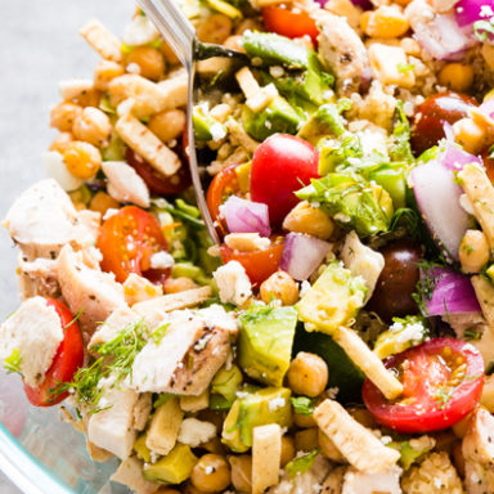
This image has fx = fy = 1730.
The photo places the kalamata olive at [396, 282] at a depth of 18 in.
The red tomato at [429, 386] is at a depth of 17 in.
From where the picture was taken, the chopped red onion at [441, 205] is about 18 in away.
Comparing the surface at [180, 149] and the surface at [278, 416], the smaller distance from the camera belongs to the surface at [278, 416].
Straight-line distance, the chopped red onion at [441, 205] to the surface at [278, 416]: 3 in.
